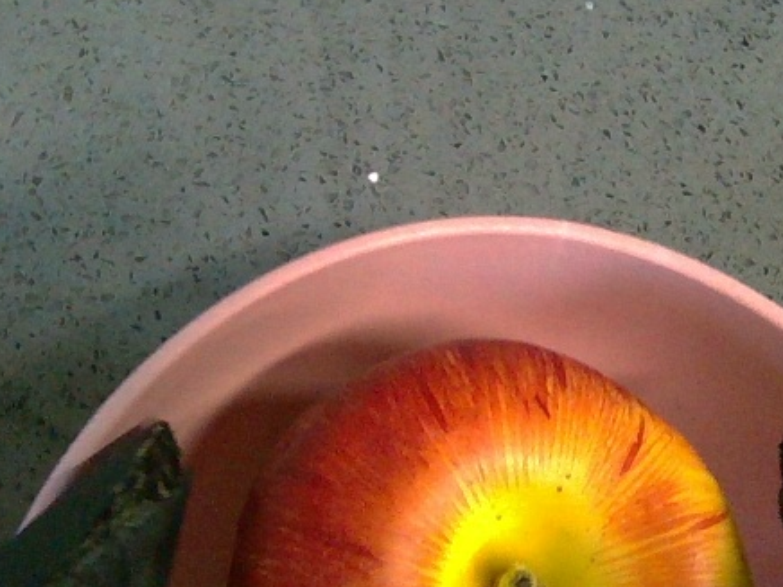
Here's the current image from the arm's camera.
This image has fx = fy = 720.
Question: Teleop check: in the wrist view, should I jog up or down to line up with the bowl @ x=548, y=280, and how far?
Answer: up: 1.1 cm

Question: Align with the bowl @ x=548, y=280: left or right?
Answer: right

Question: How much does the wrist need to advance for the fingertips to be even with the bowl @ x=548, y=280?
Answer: about 2.3 cm

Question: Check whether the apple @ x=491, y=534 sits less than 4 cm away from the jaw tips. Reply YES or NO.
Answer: YES

